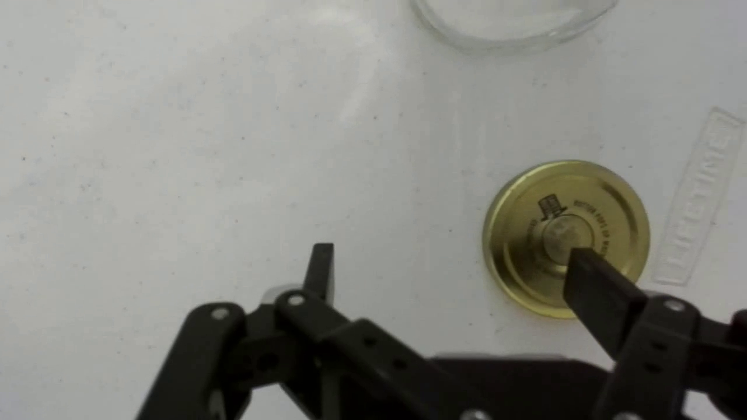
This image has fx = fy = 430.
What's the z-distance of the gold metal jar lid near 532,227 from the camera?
7 inches.
